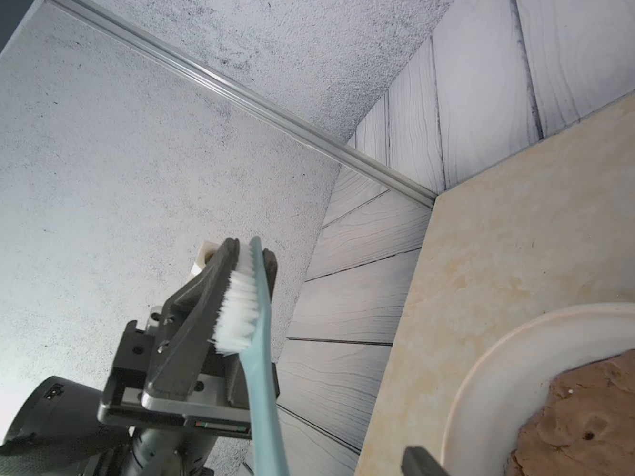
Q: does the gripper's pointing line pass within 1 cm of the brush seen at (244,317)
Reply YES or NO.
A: NO.
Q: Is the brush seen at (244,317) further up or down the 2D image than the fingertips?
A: Up.
